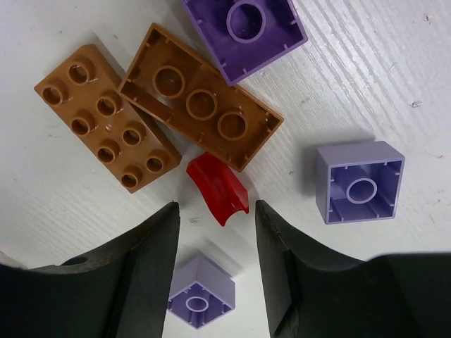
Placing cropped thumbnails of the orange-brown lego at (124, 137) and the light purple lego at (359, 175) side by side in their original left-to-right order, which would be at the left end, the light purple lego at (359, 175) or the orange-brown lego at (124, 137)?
the orange-brown lego

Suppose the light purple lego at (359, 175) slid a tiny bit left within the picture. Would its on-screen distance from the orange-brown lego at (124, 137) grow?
no

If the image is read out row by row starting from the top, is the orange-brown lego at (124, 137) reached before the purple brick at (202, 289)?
yes

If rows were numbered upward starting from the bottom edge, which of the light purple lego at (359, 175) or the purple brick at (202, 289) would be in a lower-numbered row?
the purple brick

